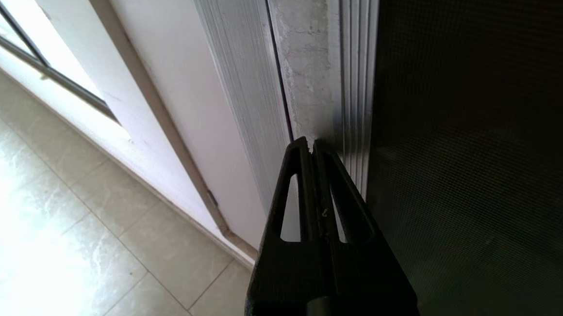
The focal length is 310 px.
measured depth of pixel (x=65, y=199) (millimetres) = 1864
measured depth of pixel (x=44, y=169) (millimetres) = 2075
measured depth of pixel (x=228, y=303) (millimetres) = 1320
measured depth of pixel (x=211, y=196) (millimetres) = 1126
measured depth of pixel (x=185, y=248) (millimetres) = 1520
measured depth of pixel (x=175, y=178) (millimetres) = 1184
